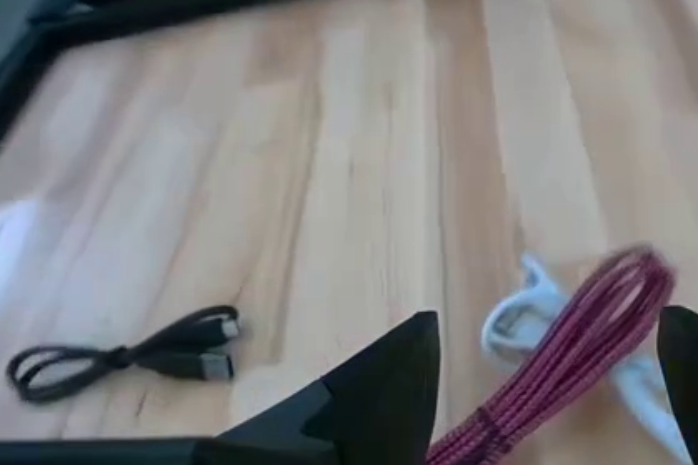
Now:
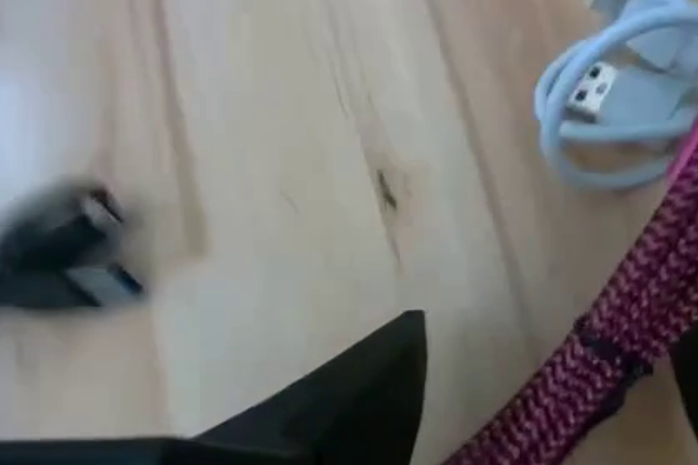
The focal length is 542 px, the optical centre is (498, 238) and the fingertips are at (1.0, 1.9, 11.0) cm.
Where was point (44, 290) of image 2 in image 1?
[180, 364]
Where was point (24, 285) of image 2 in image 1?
[170, 359]
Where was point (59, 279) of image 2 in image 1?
[193, 358]
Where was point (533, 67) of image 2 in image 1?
[488, 303]
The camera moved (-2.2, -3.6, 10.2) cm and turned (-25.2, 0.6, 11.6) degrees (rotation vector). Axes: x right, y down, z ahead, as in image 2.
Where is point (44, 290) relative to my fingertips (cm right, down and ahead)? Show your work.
Same point in image 1: (180, 364)
Lens distortion: small
Without the rotation = (180, 364) rotated by (25.2, -0.6, -11.6) degrees = (189, 185)
Parallax in x = 189 - 44 = 145 px
Pixels from centre = 189 - 498 = -309 px
Depth = (focal length · move right - pixels from centre · move ahead) / parallax = (542 · (-2.2) - (-309) · 10.2) / 145 = (-1192.4 - (-3151.8)) / 145 = 1959.4 / 145 = 13.5 cm
Right of the camera ≈ -11.5 cm
Down from the camera ≈ 1.3 cm
Offset = (right, down, depth) - fingertips = (-11.5, 1.3, 13.5) - (1.0, 1.9, 11.0) = (-12.5, -0.6, 2.5) cm
Would closing now pinch that exact spot? no
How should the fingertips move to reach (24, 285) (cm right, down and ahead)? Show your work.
Same point in image 1: (170, 359)
Lens distortion: small
Without the rotation = (170, 359) rotated by (25.2, -0.6, -11.6) degrees = (177, 182)
Parallax in x = 177 - 24 = 153 px
Pixels from centre = 177 - 498 = -321 px
Depth = (focal length · move right - pixels from centre · move ahead) / parallax = (542 · (-2.2) - (-321) · 10.2) / 153 = (-1192.4 - (-3274.2)) / 153 = 2081.8 / 153 = 13.6 cm
Right of the camera ≈ -12.1 cm
Down from the camera ≈ 1.2 cm
Offset = (right, down, depth) - fingertips = (-12.1, 1.2, 13.6) - (1.0, 1.9, 11.0) = (-13.1, -0.7, 2.6) cm
Would closing now pinch that exact spot? no
